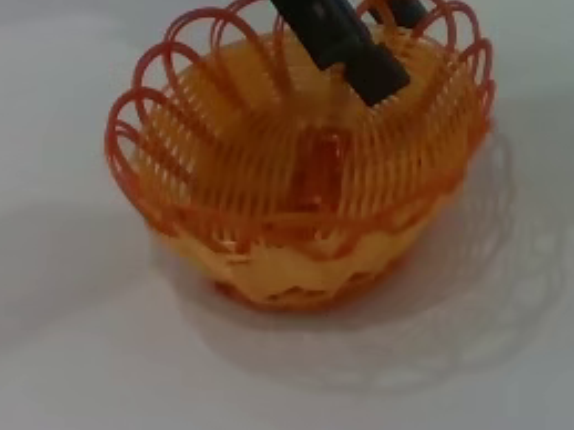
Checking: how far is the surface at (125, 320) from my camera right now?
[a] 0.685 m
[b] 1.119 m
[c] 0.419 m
c
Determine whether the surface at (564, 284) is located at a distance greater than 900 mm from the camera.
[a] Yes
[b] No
b
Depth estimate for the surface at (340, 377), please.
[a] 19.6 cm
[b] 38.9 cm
b
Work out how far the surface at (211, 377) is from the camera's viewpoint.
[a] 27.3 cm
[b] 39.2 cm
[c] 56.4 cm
b
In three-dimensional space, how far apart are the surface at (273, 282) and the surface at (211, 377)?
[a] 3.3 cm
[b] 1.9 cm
a
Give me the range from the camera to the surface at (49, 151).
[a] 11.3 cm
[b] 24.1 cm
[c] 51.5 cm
c
